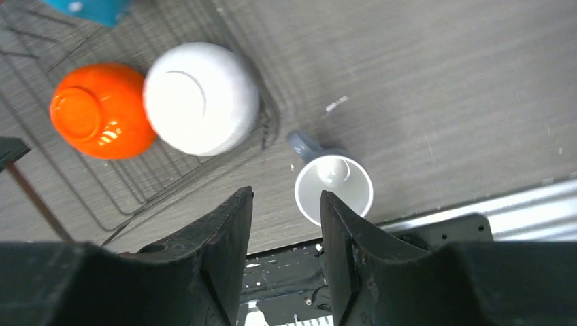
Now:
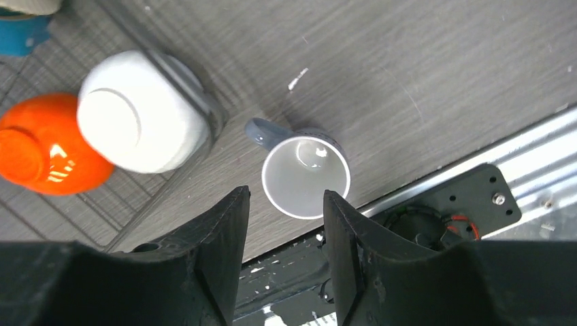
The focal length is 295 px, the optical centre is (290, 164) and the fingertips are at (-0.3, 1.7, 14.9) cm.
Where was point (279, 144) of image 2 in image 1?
[318, 157]
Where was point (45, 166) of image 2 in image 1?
[100, 127]
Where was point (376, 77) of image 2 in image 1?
[404, 119]
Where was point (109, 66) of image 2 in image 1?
[186, 51]
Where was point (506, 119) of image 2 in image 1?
[502, 180]
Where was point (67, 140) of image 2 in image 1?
[121, 108]
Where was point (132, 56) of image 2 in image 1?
[209, 47]
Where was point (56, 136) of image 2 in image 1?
[113, 102]
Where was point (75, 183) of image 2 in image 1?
[115, 150]
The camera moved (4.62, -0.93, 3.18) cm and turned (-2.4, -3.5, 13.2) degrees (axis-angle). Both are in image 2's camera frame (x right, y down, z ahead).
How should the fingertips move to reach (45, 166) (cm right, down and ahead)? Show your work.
Same point in image 1: (100, 127)
Lens distortion: small
Without the rotation = (100, 127) rotated by (2.4, 3.5, -13.2) degrees = (119, 157)
Shift in x = 119 − 45 = 74 px
Pixels from centre = 119 − 290 = -171 px
Depth = (focal length × move right − pixels from centre × move ahead) ÷ shift = (295 × 4.62 − (-171) × 3.18) ÷ 74 = (1362.9 − (-543.78)) ÷ 74 = 1906.68 ÷ 74 = 25.8 cm
Right of the camera ≈ -21.7 cm
Down from the camera ≈ 0.2 cm
From the fingertips = (right, down, depth) − fingertips = (-21.7, 0.2, 25.8) − (-0.3, 1.7, 14.9) = (-21.4, -1.5, 10.9) cm
Is that point where the fingertips would close? no
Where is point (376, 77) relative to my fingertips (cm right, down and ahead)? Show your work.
Same point in image 1: (404, 119)
Lens distortion: small
Without the rotation = (404, 119) rotated by (2.4, 3.5, -13.2) degrees = (411, 77)
Shift in x = 411 − 376 = 35 px
Pixels from centre = 411 − 290 = 121 px
Depth = (focal length × move right − pixels from centre × move ahead) ÷ shift = (295 × 4.62 − 121 × 3.18) ÷ 35 = (1362.9 − 384.78) ÷ 35 = 978.12 ÷ 35 = 27.9 cm
Right of the camera = (x − centre x) × depth ÷ focal length = (376 − 290) × 27.9 ÷ 295 = 8.1 cm
Down from the camera = (y − centre y) × depth ÷ focal length = (77 − 164) × 27.9 ÷ 295 = -8.2 cm
From the fingertips = (right, down, depth) − fingertips = (8.1, -8.2, 27.9) − (-0.3, 1.7, 14.9) = (8.4, -9.9, 13.0) cm
Is that point where the fingertips would close? no
